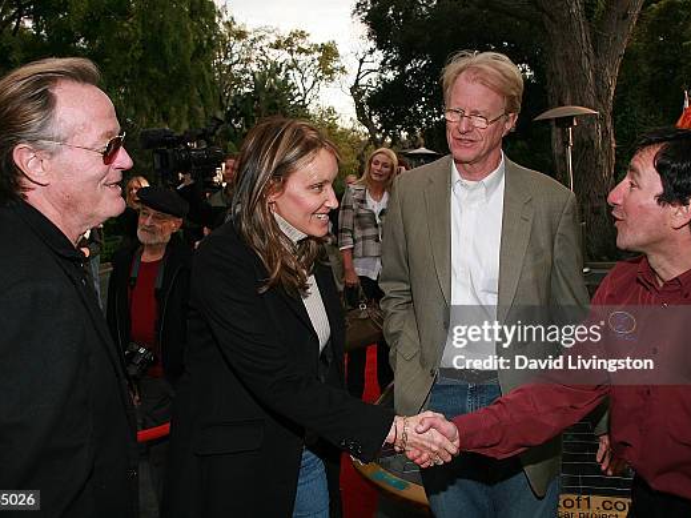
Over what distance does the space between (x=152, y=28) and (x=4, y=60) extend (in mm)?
4002

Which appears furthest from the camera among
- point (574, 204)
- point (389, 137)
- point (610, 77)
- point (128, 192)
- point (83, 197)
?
point (389, 137)

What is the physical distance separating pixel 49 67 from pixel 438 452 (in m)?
1.74

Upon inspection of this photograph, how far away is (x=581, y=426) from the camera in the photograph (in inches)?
201

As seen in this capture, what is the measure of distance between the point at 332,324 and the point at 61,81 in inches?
48.8

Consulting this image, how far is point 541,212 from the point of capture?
286 centimetres

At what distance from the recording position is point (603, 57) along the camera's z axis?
16039mm

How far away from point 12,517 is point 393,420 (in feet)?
4.33

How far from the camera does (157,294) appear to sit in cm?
444

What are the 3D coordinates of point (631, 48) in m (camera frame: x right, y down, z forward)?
(10.03, -7.37, 27.34)

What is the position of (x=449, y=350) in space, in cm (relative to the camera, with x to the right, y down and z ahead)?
(38, 34, 288)

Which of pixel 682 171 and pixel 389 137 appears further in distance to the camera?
pixel 389 137

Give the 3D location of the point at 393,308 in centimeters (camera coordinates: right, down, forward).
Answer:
(19, 20, 318)

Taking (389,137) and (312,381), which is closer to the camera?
(312,381)

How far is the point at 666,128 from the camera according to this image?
2.44 m

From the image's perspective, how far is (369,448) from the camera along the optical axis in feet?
8.25

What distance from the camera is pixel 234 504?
2456 millimetres

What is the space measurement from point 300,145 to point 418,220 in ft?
2.07

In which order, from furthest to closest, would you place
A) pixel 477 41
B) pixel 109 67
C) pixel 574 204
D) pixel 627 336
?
pixel 477 41, pixel 109 67, pixel 574 204, pixel 627 336

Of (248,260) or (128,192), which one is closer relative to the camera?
(248,260)

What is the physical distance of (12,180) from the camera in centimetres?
194

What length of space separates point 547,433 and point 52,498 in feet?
5.32

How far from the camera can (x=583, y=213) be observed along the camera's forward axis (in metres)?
15.8
